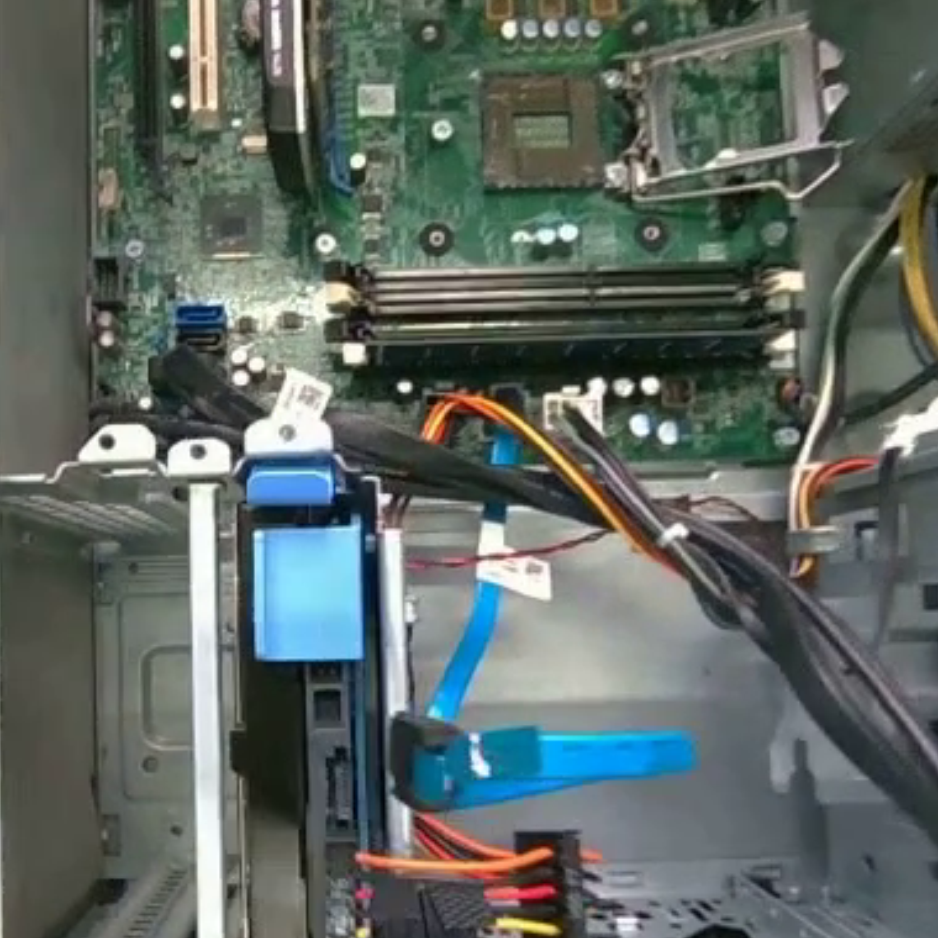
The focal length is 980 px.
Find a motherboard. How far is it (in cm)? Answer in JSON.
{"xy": [564, 97], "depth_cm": 35.2}
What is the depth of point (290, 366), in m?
0.346
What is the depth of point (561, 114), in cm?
35.3
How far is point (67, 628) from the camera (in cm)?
32.0
